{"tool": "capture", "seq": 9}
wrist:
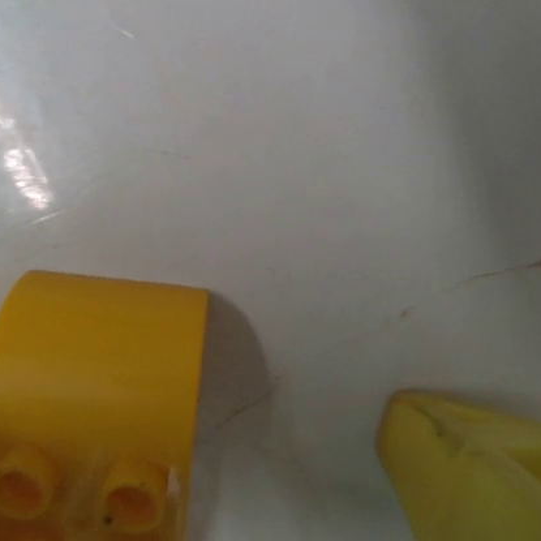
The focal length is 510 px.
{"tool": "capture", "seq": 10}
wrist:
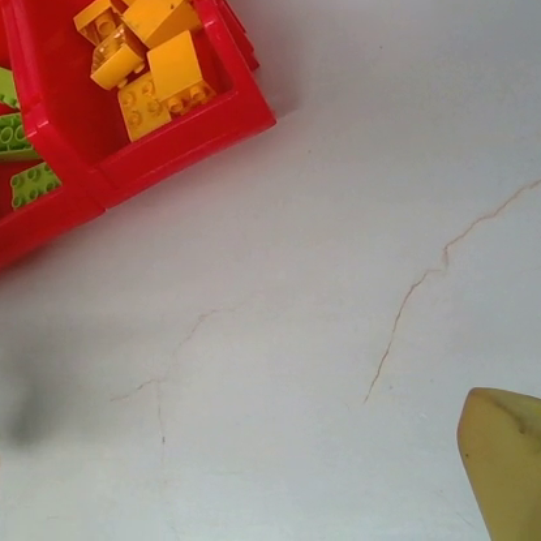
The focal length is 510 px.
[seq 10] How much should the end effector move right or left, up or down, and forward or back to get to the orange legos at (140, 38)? 43 millimetres left, 33 millimetres up, 283 millimetres forward.
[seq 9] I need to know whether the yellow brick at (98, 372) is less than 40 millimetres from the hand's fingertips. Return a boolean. True
